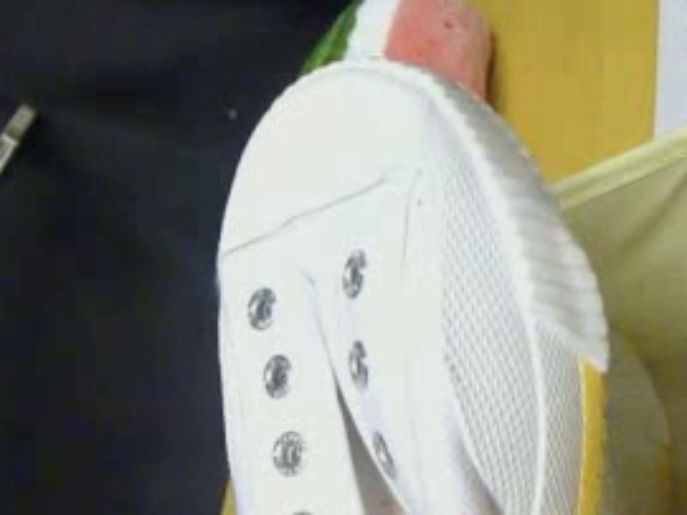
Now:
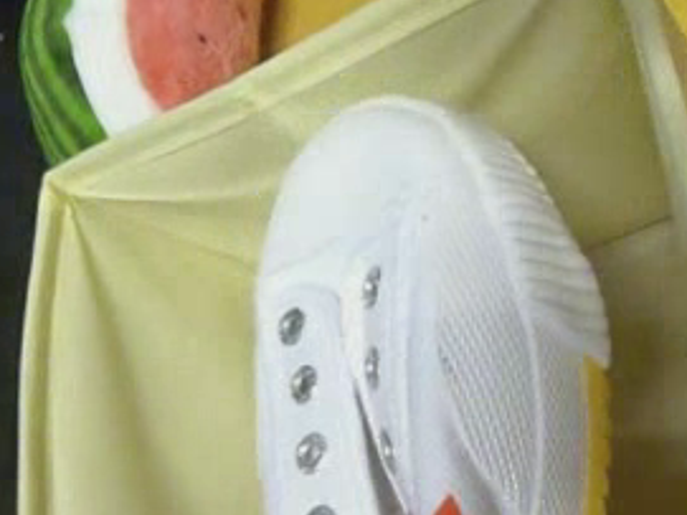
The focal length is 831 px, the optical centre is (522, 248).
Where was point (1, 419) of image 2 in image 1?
[198, 451]
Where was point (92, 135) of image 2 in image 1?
hidden
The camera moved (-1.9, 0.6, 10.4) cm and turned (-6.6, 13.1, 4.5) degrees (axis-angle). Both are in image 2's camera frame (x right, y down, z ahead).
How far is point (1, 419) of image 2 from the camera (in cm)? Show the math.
Same point in image 1: (198, 451)
Lens distortion: too large to triangulate
Depth ≈ 83.4 cm
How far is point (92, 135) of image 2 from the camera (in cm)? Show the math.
Same point in image 1: hidden, so can't triangulate
Depth ≈ 38.3 cm
